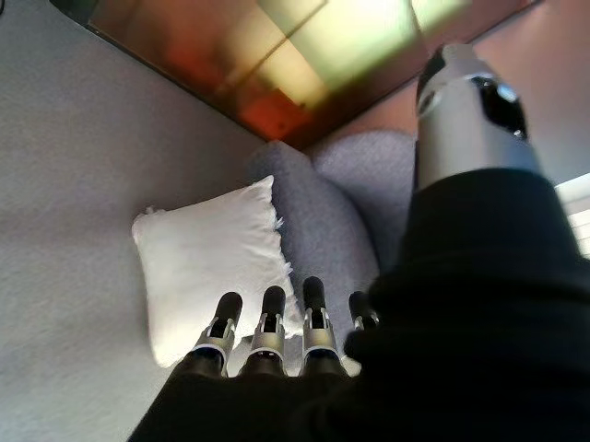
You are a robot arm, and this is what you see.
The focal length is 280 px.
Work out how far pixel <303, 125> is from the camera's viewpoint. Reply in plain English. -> The depth is 1.544 m.
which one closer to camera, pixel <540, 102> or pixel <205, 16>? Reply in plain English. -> Pixel <205, 16>.
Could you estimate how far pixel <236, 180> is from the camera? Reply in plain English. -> Roughly 1.230 m from the viewpoint.
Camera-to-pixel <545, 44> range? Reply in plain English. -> That's 1.117 m.
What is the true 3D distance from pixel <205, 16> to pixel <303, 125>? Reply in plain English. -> About 0.703 m.
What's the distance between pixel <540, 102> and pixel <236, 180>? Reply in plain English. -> My estimate is 1.260 m.
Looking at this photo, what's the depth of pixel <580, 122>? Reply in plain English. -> Looks like 1.043 m.
